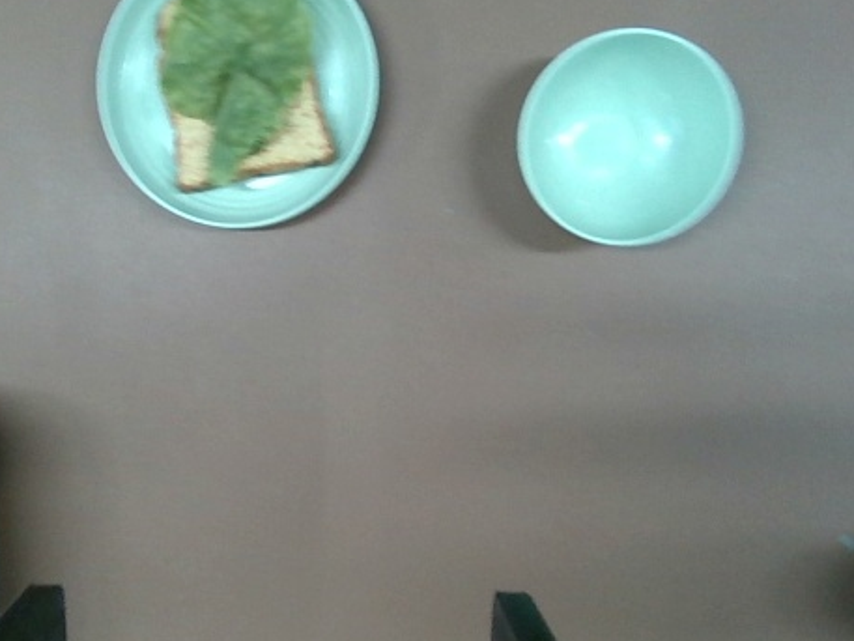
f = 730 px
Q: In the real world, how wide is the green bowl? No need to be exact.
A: Somewhere near 139mm.
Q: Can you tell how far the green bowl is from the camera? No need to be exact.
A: Roughly 497mm.
